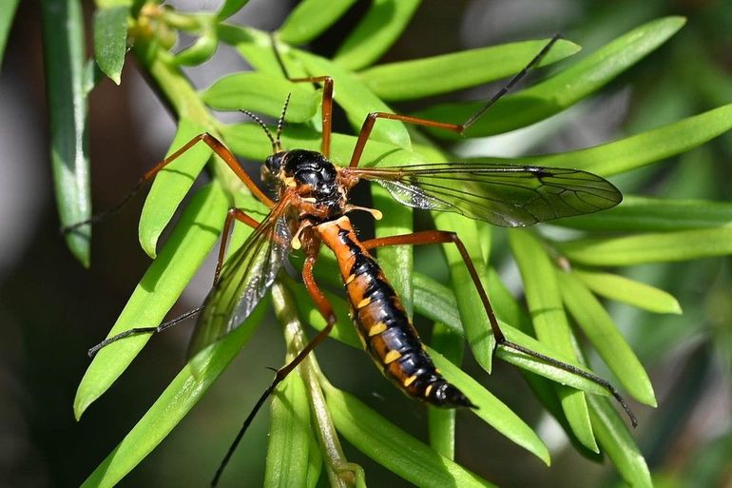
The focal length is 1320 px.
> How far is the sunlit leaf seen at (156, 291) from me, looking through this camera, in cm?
8.9
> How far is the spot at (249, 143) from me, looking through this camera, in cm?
10.0
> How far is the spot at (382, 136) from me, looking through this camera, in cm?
9.5
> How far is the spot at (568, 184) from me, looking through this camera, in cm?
9.9
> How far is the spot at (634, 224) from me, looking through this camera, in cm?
10.0
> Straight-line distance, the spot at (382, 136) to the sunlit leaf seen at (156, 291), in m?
0.020
